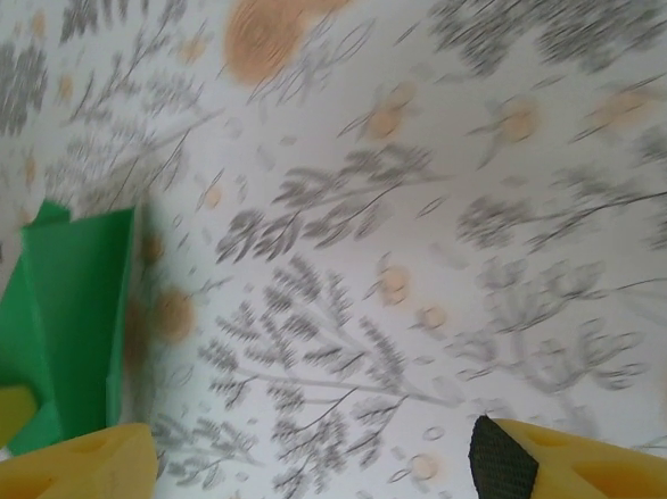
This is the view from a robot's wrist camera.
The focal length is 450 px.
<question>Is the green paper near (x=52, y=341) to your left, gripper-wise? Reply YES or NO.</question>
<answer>YES</answer>
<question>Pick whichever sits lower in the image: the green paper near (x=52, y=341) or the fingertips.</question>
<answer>the fingertips</answer>
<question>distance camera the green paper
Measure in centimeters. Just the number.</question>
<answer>19.3</answer>
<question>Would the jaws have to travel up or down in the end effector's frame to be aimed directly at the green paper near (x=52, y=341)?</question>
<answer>down</answer>
